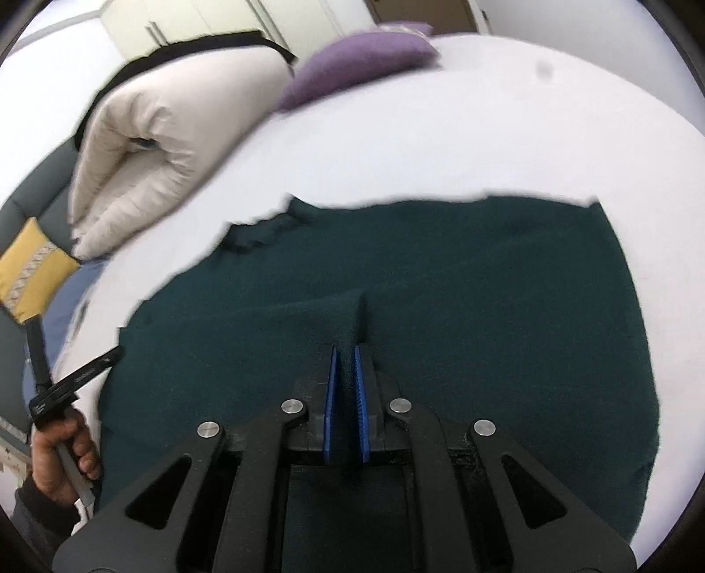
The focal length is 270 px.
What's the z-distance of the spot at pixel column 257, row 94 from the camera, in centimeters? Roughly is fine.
65 centimeters
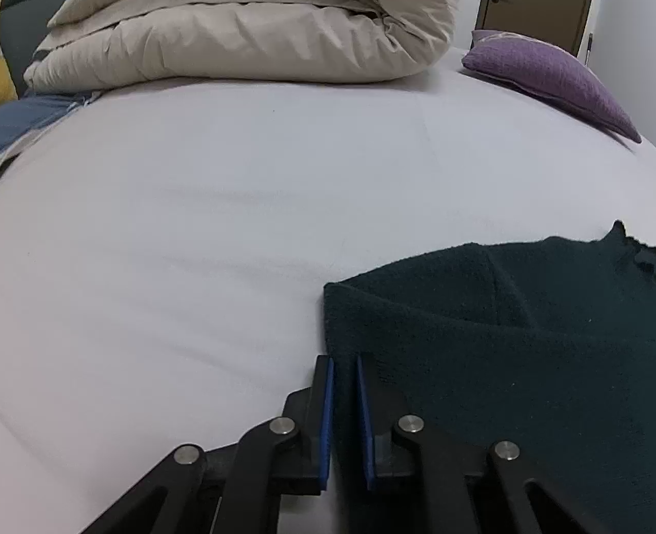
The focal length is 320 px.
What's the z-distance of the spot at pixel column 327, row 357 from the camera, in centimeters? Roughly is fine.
11 centimeters
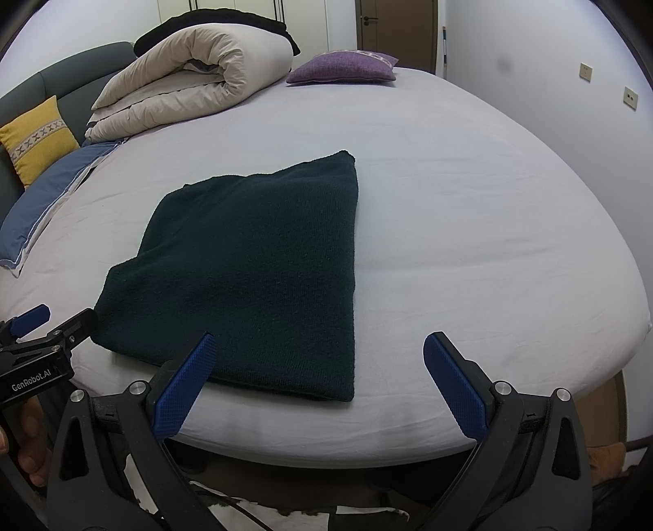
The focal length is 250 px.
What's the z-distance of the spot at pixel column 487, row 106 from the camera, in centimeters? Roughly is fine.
65 centimeters
